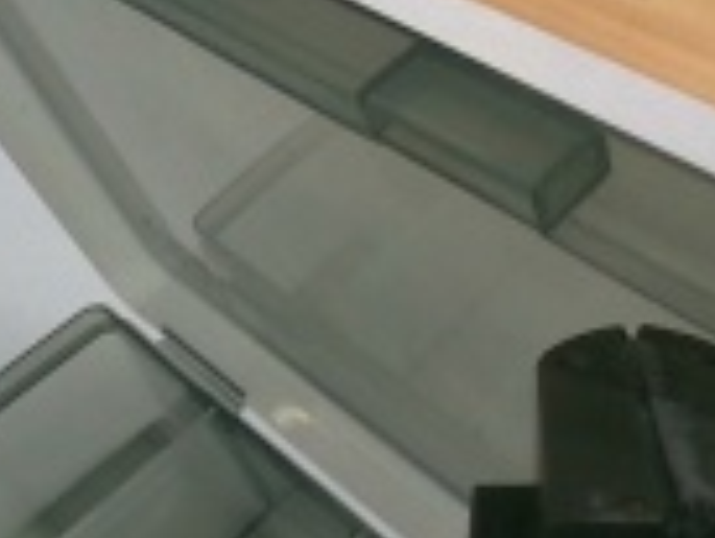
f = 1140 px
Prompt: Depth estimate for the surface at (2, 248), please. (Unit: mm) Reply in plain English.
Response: The surface at (2, 248) appears at a camera distance of 370mm.

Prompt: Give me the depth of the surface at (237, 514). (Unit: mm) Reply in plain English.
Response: The surface at (237, 514) sits 267mm from the camera.

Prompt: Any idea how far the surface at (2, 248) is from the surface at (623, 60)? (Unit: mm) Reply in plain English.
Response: The distance separating the surface at (2, 248) and the surface at (623, 60) is roughly 215mm.

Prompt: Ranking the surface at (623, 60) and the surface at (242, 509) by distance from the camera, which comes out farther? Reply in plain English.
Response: When the surface at (623, 60) and the surface at (242, 509) are compared by camera distance, the farther is the surface at (623, 60).

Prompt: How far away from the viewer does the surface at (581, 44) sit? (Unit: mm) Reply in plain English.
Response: The camera's distance to the surface at (581, 44) comes out to 412mm.

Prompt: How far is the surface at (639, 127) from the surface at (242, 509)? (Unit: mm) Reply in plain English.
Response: Taking depth into account, the surface at (639, 127) and the surface at (242, 509) are 166mm apart.

